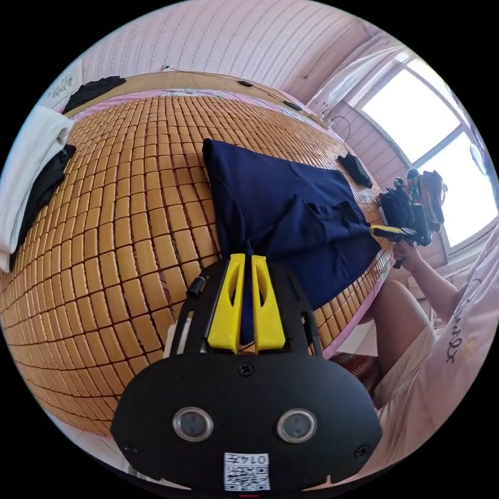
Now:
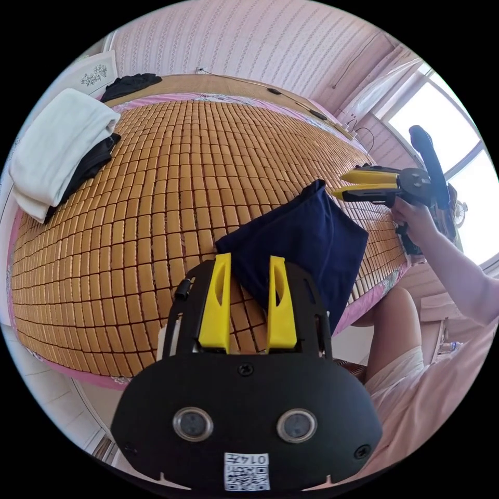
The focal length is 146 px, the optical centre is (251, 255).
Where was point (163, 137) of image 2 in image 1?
[124, 140]
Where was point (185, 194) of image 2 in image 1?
[155, 214]
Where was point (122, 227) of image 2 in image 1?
[84, 273]
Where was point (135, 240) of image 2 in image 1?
[103, 289]
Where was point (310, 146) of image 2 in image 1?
[292, 138]
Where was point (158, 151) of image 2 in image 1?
[117, 158]
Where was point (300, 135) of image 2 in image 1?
[280, 127]
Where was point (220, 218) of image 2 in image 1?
[207, 241]
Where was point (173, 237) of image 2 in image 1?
[150, 280]
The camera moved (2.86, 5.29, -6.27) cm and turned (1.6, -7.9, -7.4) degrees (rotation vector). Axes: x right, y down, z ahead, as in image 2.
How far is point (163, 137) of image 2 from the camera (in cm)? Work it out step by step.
In image 1: (124, 140)
Lens distortion: too large to triangulate
Depth by eye ≈ 30.7 cm
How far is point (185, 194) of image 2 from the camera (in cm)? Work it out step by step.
In image 1: (155, 214)
Lens distortion: too large to triangulate
Depth by eye ≈ 27.1 cm
